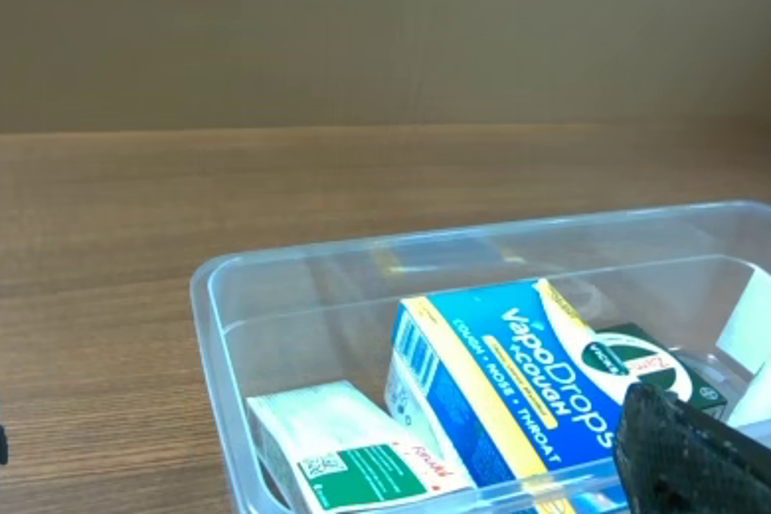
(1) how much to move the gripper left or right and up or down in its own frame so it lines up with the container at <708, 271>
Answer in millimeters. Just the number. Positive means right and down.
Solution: [+219, +126]
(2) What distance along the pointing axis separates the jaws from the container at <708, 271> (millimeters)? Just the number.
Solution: 227
